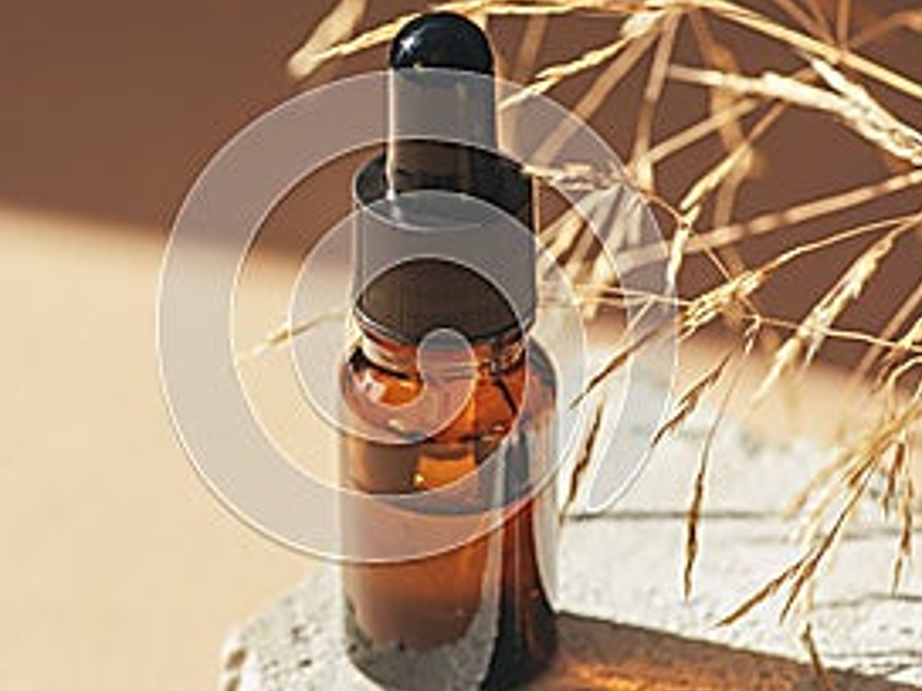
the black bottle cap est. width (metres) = 0.020
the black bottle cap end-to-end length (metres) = 0.035
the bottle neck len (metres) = 0.019
